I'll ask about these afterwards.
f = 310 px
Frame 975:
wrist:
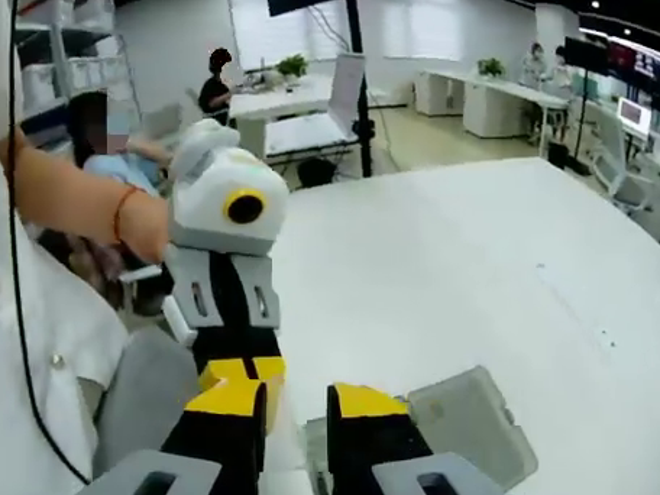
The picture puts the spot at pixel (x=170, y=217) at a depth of 19 cm.
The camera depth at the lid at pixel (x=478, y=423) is 28 cm.
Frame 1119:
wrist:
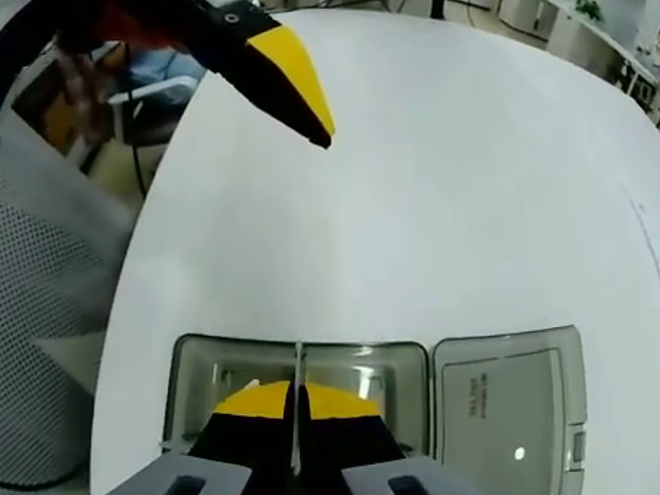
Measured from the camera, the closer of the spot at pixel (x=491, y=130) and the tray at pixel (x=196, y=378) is the tray at pixel (x=196, y=378).
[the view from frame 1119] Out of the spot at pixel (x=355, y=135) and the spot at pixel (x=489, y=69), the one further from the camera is the spot at pixel (x=489, y=69).
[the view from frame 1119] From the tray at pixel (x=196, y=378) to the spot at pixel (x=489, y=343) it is 15 cm.
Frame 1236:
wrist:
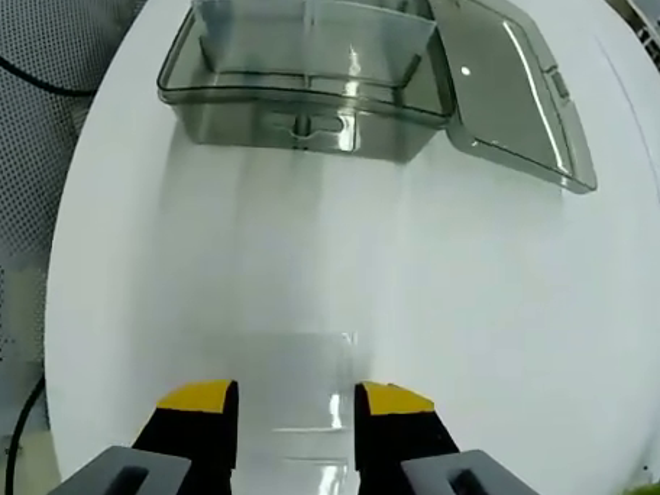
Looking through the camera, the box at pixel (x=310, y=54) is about 14 cm away.
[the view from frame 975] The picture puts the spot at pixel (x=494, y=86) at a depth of 288 cm.
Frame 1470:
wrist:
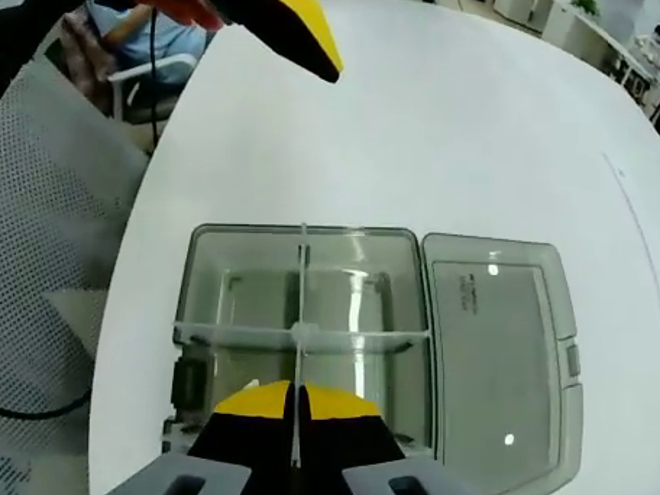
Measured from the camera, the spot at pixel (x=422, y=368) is 13 cm away.
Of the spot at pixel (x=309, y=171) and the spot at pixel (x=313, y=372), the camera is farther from the spot at pixel (x=309, y=171).
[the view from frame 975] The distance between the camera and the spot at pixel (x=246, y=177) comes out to 18 cm.
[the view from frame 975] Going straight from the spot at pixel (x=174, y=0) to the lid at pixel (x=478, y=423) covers 552 cm.
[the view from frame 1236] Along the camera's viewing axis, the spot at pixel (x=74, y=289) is 11 cm out.
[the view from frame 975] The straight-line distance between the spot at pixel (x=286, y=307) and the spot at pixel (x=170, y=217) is 33 cm.
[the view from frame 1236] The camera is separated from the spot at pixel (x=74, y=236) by 12 cm.
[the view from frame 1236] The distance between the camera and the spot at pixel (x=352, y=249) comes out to 14 cm.
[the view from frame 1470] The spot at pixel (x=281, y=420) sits 8 cm from the camera.
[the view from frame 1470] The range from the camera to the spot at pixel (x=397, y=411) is 15 cm.
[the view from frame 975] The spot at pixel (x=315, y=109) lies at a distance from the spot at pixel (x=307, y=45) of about 297 cm.
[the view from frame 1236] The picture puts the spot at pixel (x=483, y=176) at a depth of 15 cm.
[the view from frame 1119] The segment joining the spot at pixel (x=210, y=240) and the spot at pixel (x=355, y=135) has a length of 16 cm.
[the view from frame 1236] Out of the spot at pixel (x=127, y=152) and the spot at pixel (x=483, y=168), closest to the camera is the spot at pixel (x=127, y=152).
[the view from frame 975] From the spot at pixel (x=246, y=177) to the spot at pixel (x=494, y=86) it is 385 cm.
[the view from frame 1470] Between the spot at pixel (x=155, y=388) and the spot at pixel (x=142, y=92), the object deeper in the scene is the spot at pixel (x=142, y=92).
